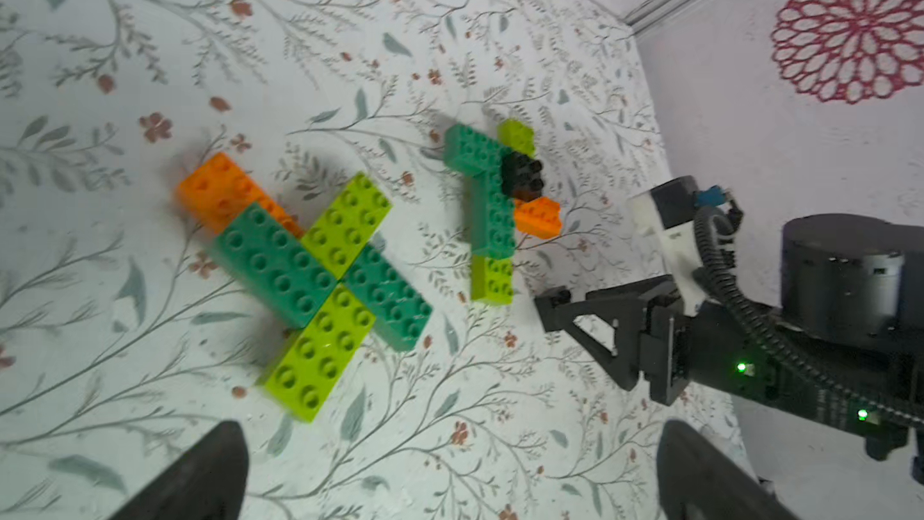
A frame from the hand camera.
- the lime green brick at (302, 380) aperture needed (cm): 3.2
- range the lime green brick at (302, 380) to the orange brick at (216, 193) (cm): 10.8
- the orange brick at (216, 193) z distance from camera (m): 0.242
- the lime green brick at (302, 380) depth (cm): 22.7
